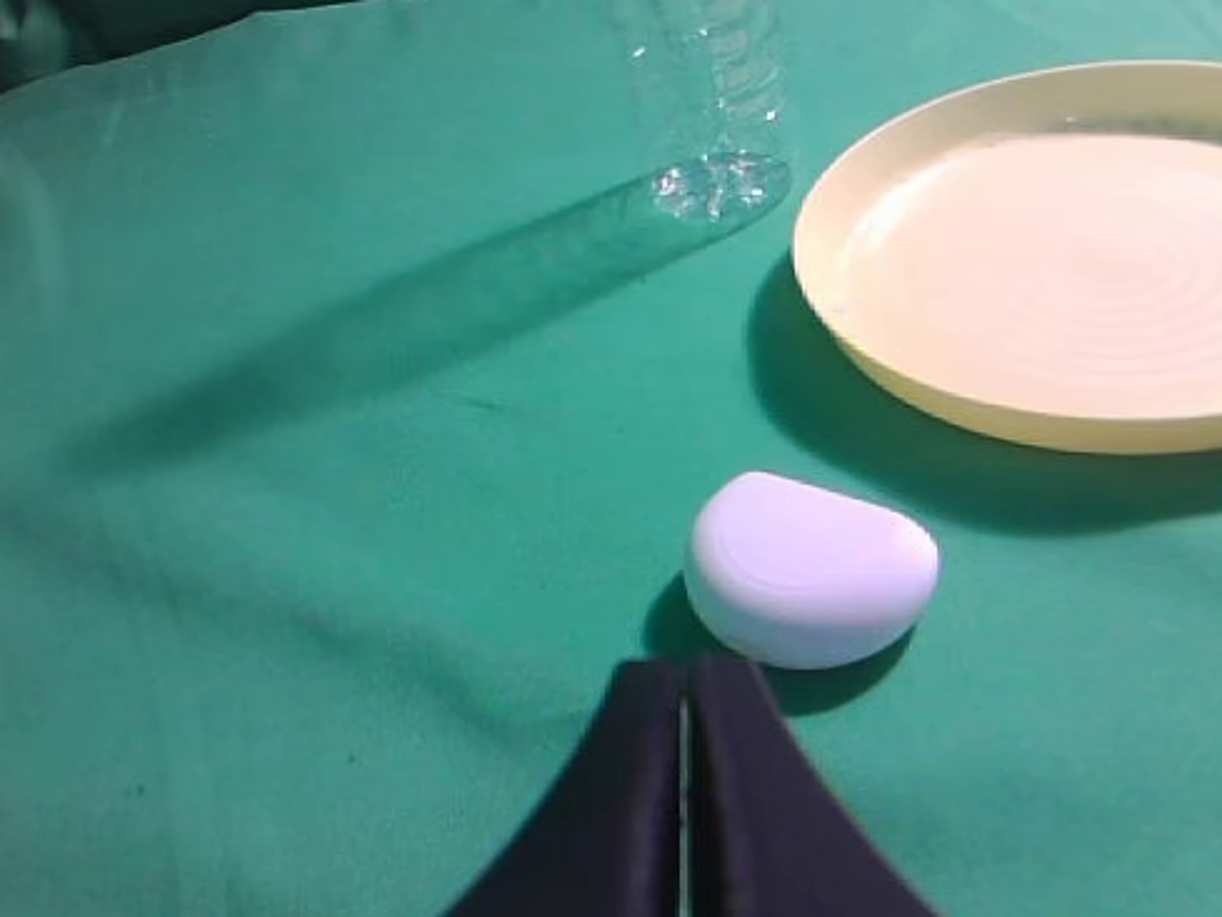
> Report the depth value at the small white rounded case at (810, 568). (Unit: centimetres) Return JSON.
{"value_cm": 27.4}
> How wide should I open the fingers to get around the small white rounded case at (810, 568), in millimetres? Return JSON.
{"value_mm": 56}
